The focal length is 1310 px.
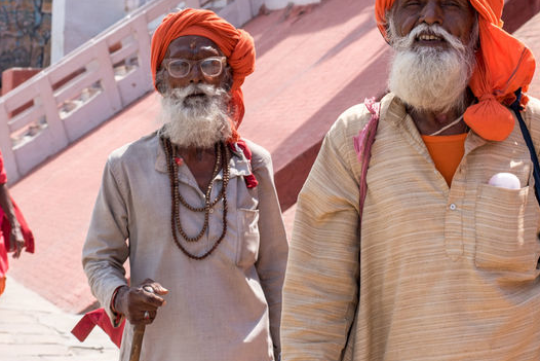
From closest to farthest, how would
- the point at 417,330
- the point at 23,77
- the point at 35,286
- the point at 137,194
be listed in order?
1. the point at 417,330
2. the point at 137,194
3. the point at 35,286
4. the point at 23,77

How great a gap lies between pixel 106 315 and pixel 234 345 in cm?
46

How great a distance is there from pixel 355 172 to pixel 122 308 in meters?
0.99

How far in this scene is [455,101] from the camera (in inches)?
114

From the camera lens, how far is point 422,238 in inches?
110

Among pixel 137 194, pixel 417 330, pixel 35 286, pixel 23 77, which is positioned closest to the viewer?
pixel 417 330

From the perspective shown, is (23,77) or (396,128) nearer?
(396,128)

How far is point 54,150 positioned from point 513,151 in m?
16.7

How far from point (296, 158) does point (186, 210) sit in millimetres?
7082

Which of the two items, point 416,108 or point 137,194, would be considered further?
point 137,194

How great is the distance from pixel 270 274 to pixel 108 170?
0.58 meters

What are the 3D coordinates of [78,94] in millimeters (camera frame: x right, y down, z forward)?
(-2888, -1302, 19580)

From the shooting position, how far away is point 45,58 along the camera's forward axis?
44.6m

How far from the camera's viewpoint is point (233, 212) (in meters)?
3.87

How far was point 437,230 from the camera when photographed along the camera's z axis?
110 inches

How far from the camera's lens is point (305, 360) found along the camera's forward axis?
280 cm

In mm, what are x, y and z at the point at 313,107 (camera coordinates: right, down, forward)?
(417, -702, 12611)

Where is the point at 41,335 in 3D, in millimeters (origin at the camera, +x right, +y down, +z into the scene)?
(-1702, 1156, 9667)

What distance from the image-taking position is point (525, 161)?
2.88m

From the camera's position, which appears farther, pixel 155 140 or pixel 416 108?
pixel 155 140

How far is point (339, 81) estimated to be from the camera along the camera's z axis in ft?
42.5

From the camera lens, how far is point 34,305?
37.1 feet

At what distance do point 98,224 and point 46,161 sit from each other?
1530cm
